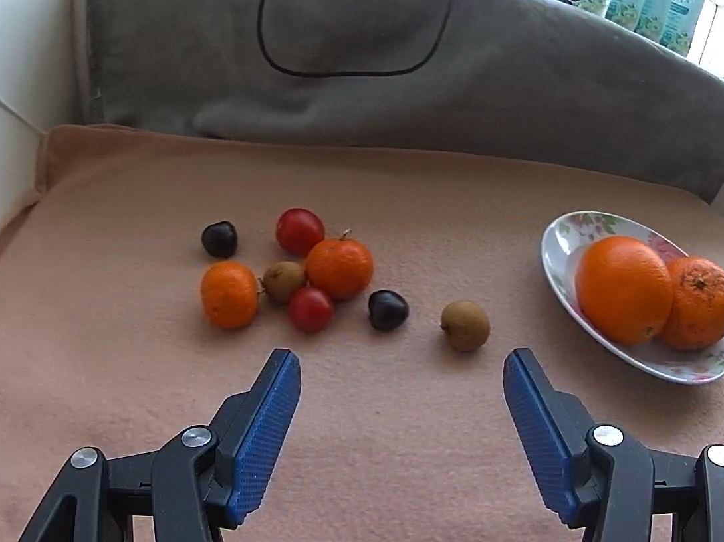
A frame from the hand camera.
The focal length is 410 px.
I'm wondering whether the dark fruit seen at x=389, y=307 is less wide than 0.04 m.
yep

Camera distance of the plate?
0.32 m

